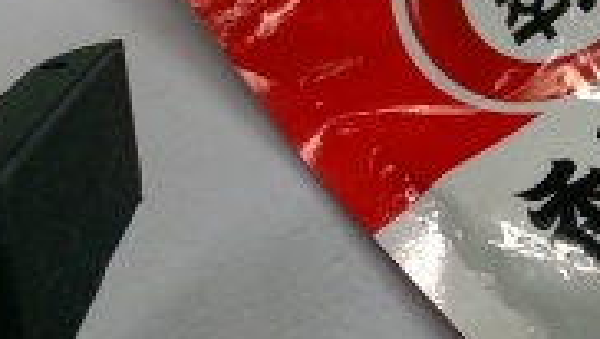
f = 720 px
viewer distance to the spot at <74, 156> (millimetres):
89
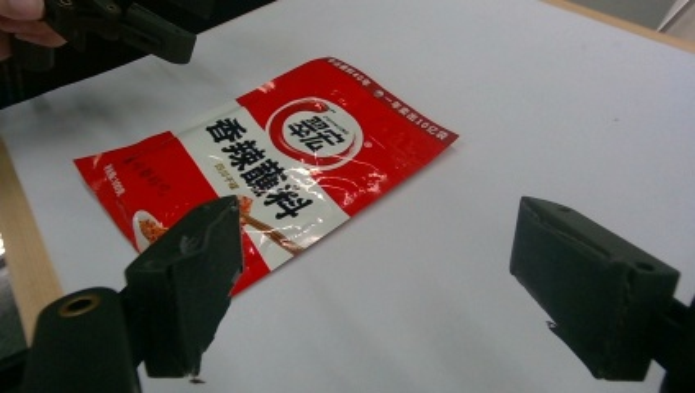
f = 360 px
viewer distance to the spot at <325, 69> (millimetres):
320
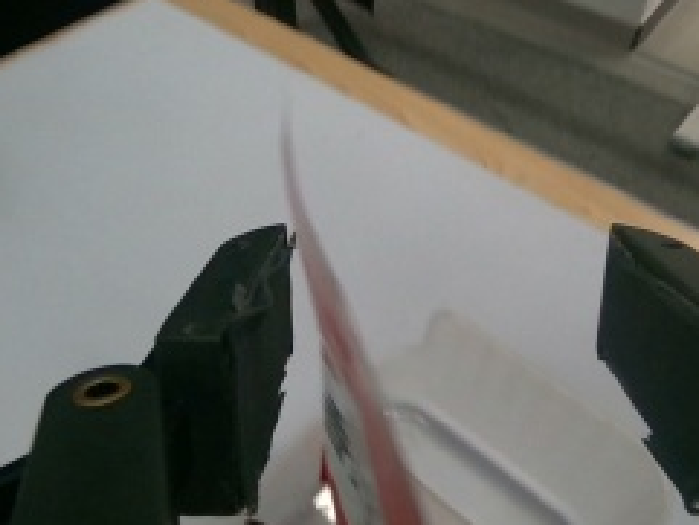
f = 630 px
viewer distance to the spot at <514, 451> (millimetres):
347
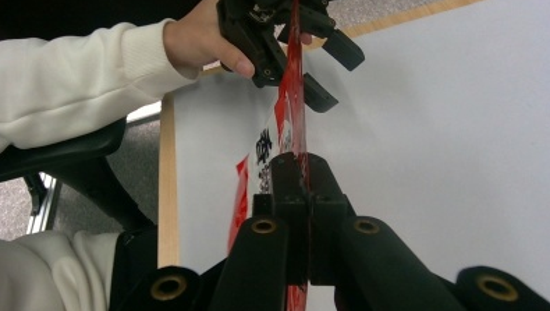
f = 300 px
viewer distance to the spot at <190, 28> (millimetres):
296
